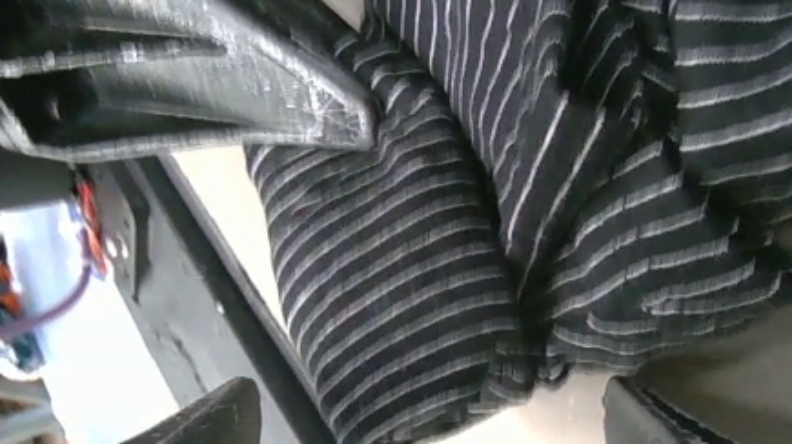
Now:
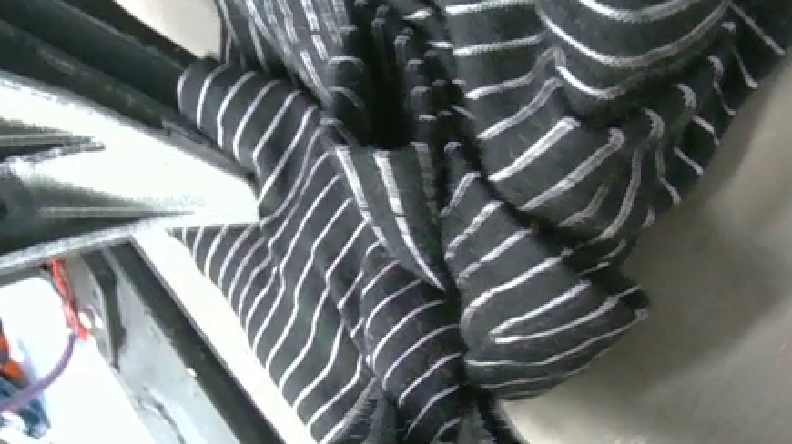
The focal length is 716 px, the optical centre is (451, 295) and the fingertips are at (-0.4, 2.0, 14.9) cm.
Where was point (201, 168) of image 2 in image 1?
[320, 87]
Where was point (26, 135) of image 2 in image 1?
[144, 24]
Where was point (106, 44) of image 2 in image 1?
out of view
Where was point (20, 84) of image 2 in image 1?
out of view
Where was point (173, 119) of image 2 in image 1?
[302, 34]
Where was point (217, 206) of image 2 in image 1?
[324, 126]
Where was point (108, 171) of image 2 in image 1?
[220, 74]
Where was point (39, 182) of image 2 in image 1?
[141, 76]
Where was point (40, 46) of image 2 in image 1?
out of view
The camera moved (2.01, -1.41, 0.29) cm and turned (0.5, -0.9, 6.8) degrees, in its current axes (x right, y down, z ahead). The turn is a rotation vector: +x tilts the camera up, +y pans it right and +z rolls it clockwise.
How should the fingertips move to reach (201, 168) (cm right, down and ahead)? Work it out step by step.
In image 1: (320, 87)
Lens distortion: small
Without the rotation = (320, 87) rotated by (-0.5, 0.9, -6.8) degrees = (309, 111)
Parallax in x = 309 - 201 = 108 px
Pixels from centre = 309 - 451 = -142 px
Depth = (focal length * move right - pixels from centre * move ahead) / parallax = (716 * 2.01 - (-142) * 0.29) / 108 = (1439.16 - (-41.18)) / 108 = 1480.34 / 108 = 13.7 cm
Right of the camera = (x - centre x) * depth / focal length = (201 - 451) * 13.7 / 716 = -4.8 cm
Down from the camera = (y - centre y) * depth / focal length = (168 - 295) * 13.7 / 716 = -2.4 cm
From the fingertips = (right, down, depth) - fingertips = (-4.8, -2.4, 13.7) - (-0.4, 2.0, 14.9) = (-4.4, -4.4, -1.2) cm
Between the fingers? no
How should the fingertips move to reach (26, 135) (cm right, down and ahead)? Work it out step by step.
In image 1: (144, 24)
Lens distortion: small
Without the rotation = (144, 24) rotated by (-0.5, 0.9, -6.8) degrees = (129, 70)
Parallax in x = 129 - 26 = 103 px
Pixels from centre = 129 - 451 = -322 px
Depth = (focal length * move right - pixels from centre * move ahead) / parallax = (716 * 2.01 - (-322) * 0.29) / 103 = (1439.16 - (-93.38)) / 103 = 1532.54 / 103 = 14.9 cm
Right of the camera: about -9.0 cm
Down from the camera: about -3.4 cm
From the fingertips = (right, down, depth) - fingertips = (-9.0, -3.4, 14.9) - (-0.4, 2.0, 14.9) = (-8.6, -5.4, 0.0) cm
Between the fingers? no
